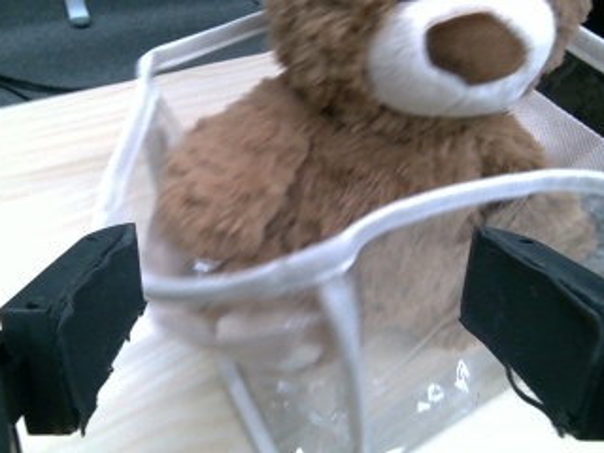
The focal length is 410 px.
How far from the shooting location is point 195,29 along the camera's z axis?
156.5 centimetres

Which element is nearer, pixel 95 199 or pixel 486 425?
pixel 486 425

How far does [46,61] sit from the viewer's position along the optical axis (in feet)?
4.342

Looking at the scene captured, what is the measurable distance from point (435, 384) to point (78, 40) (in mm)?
1628

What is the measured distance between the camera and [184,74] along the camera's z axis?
0.448m

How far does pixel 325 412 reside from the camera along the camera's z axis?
0.923 ft

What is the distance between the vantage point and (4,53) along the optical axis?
1.307 meters

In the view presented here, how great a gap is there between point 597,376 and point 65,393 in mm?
83

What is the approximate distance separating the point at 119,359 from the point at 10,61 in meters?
1.485

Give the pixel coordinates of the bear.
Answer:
[310,161]

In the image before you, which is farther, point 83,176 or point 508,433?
point 83,176

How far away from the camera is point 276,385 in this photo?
28.4cm

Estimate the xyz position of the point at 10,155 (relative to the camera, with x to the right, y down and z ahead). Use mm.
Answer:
(-262, -64, 344)

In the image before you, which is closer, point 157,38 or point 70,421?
point 70,421

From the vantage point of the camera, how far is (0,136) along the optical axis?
354mm

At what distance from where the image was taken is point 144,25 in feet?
4.992

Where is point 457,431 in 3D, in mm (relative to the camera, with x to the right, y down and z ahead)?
(107, 142, 293)

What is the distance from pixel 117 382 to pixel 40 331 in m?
0.239
